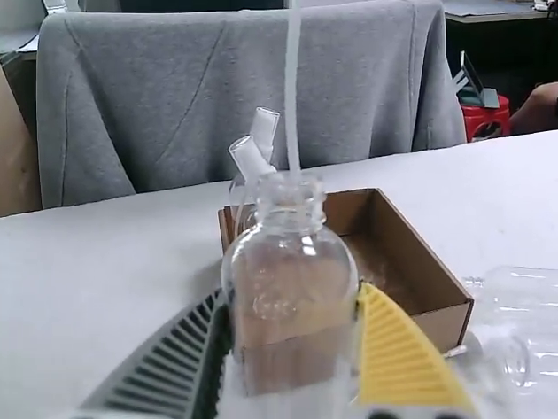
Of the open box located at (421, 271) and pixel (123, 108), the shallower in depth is the open box located at (421, 271).
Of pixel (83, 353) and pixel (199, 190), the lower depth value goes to pixel (83, 353).
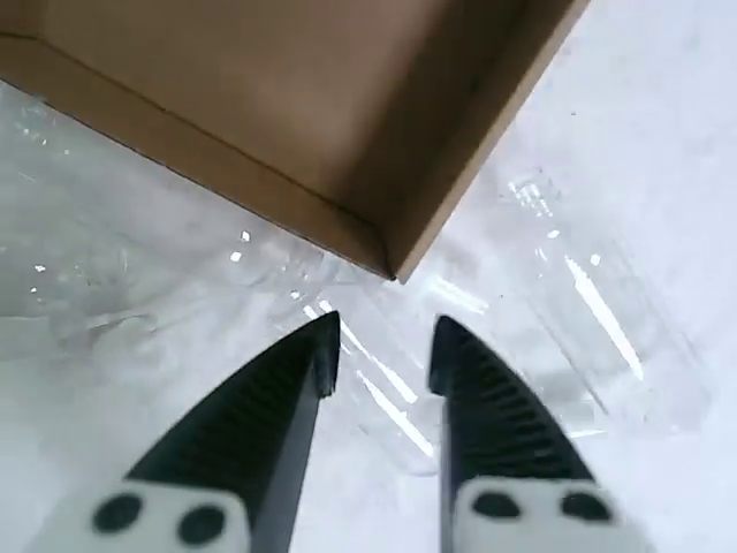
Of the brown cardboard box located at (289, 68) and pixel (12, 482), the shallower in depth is the brown cardboard box located at (289, 68).
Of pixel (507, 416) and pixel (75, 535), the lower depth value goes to pixel (75, 535).
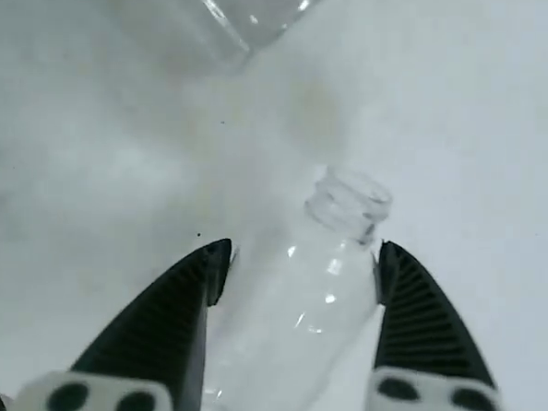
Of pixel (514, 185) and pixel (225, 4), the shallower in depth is pixel (225, 4).
